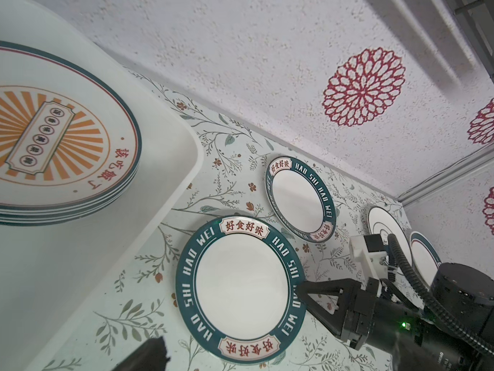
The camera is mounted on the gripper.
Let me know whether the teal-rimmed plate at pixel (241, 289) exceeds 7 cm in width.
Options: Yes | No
Yes
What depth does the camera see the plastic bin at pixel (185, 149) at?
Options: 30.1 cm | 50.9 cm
30.1 cm
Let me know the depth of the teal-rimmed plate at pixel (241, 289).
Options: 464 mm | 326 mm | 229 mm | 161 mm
326 mm
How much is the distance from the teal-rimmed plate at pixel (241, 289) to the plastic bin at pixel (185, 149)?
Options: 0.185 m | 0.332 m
0.185 m
